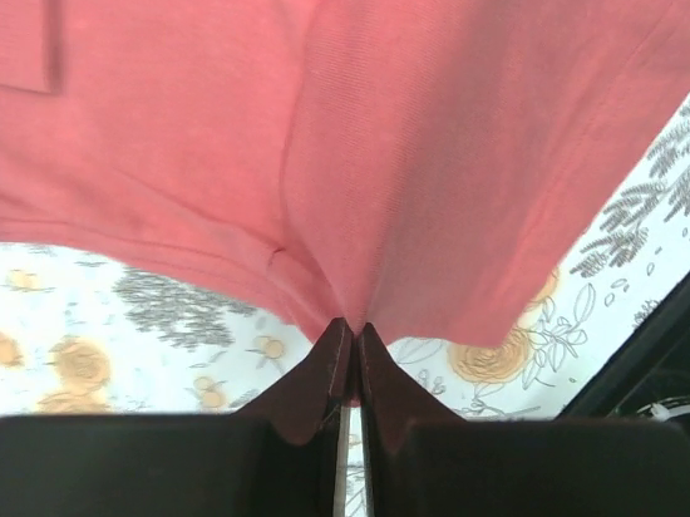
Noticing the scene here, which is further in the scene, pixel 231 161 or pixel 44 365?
pixel 44 365

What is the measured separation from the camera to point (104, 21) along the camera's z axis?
0.176 metres

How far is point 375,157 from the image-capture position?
179mm

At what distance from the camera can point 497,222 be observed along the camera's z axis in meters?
0.196

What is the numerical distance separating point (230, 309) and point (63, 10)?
0.431 feet

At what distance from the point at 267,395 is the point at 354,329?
0.051 meters

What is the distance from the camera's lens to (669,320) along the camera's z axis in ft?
0.738

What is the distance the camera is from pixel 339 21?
16.7 centimetres

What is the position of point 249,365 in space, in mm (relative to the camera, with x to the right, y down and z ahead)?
(-48, 53, 245)

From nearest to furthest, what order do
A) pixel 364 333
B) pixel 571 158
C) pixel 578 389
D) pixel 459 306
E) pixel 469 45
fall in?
pixel 364 333, pixel 469 45, pixel 571 158, pixel 459 306, pixel 578 389

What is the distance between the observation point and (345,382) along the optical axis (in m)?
0.094

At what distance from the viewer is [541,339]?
0.760ft

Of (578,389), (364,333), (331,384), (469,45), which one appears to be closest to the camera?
(331,384)

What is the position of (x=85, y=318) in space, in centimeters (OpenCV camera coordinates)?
(-12.4, 2.8, 23.6)

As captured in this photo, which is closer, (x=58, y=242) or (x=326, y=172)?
(x=326, y=172)

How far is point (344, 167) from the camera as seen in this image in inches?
7.17

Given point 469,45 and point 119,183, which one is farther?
point 119,183

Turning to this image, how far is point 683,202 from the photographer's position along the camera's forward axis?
0.655ft

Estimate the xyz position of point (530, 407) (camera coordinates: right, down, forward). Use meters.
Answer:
(0.096, 0.077, 0.250)

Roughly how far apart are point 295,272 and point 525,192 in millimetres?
97

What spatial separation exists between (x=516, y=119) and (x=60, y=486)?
182mm

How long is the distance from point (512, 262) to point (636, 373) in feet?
0.323

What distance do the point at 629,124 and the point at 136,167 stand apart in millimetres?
192
